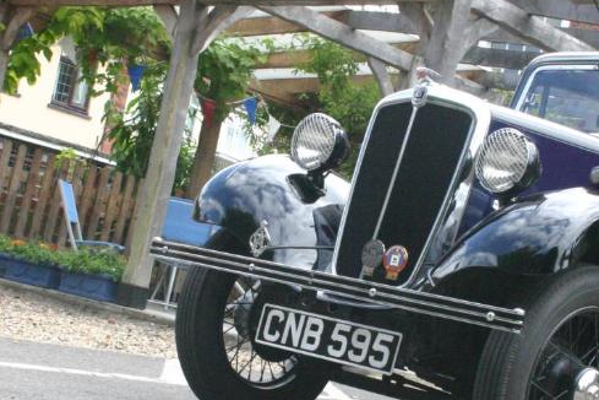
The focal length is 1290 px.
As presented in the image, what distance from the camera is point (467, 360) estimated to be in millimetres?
4961

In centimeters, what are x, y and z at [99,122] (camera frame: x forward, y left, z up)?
(3767, 574, 223)

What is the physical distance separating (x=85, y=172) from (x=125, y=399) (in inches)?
359

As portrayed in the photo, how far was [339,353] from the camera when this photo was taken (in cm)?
491

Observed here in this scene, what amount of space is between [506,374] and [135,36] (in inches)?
445

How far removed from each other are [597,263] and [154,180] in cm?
737

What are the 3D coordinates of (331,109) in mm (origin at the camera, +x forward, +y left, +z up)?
(16619, -410, 1150)

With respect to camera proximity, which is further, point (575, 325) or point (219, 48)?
point (219, 48)

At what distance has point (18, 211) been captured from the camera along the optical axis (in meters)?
14.7

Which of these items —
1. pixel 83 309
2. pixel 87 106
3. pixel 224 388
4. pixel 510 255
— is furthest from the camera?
pixel 87 106

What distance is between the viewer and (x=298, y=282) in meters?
4.90

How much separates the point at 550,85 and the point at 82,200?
361 inches

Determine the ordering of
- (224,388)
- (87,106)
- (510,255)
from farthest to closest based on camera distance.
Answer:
(87,106), (224,388), (510,255)

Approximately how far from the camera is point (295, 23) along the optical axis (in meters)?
12.2

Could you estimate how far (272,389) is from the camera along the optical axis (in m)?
5.90

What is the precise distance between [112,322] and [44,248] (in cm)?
234

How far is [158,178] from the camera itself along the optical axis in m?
11.9

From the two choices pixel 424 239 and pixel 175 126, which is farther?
pixel 175 126

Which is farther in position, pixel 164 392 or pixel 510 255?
pixel 164 392

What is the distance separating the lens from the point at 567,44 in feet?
35.2

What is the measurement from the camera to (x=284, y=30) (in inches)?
532

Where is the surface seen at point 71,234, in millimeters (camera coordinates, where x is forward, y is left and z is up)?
(13810, 2408, -372)

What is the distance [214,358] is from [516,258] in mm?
1800
